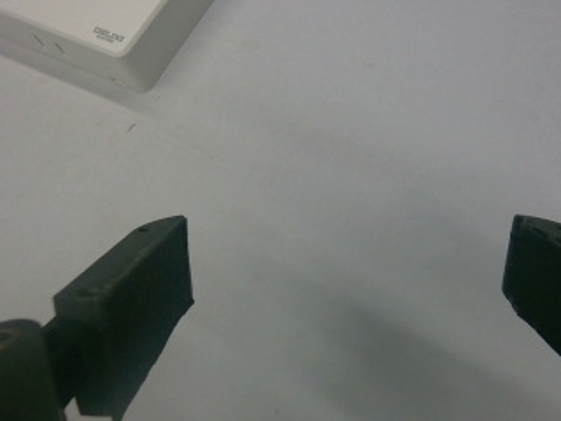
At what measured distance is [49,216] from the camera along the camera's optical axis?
16.9cm

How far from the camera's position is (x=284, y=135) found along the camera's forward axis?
170 mm

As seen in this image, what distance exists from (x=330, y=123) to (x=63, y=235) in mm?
123

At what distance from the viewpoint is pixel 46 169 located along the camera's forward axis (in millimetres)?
177

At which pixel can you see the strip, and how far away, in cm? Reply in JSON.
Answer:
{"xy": [90, 28], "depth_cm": 17.0}

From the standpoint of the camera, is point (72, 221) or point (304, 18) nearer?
point (72, 221)

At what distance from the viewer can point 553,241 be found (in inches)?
2.93

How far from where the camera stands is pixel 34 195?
0.569 feet

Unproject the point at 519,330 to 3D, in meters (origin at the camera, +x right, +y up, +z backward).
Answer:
(0.088, -0.044, -0.132)

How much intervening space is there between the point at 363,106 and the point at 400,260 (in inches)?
2.83

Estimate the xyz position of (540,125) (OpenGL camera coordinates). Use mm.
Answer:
(115, 38, -158)

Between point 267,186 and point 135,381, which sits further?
point 267,186

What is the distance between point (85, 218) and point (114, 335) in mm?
115

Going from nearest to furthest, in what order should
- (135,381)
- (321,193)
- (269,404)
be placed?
(135,381) < (269,404) < (321,193)

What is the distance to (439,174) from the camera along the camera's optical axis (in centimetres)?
15.5

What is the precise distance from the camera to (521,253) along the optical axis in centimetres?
8.5

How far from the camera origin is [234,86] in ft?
0.596

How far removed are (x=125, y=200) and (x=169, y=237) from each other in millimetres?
91
